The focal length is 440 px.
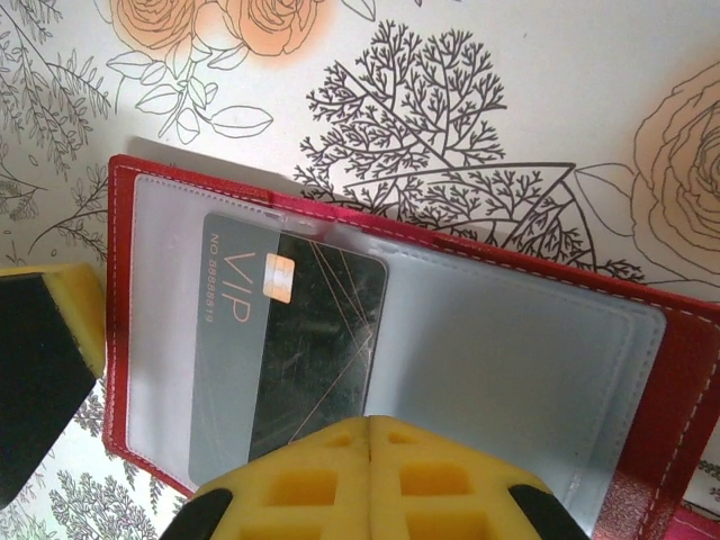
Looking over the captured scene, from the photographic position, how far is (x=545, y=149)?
86mm

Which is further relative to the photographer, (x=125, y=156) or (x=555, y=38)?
(x=125, y=156)

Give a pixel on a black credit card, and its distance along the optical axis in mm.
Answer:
(309, 338), 114 mm

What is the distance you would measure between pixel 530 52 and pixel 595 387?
0.220 ft

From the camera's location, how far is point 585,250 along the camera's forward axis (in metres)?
0.09

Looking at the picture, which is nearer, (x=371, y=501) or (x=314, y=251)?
(x=371, y=501)

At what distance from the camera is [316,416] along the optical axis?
11.8 centimetres

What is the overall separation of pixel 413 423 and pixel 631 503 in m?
0.05

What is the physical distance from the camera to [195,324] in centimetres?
13.2

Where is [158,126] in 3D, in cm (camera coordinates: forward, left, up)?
(12.9, 6.1, 4.2)

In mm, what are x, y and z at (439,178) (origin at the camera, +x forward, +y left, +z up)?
(96, -17, 20)

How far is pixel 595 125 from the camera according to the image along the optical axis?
82 millimetres

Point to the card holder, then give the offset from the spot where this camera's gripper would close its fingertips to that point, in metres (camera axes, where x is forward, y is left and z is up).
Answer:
(680, 371), offset (-0.013, -0.057, 0.017)

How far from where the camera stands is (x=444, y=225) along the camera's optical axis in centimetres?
9.7

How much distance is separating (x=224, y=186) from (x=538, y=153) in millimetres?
79

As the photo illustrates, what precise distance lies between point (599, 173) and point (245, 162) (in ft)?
0.28

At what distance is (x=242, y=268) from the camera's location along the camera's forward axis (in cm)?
12.0

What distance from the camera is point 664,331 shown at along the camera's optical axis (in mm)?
80
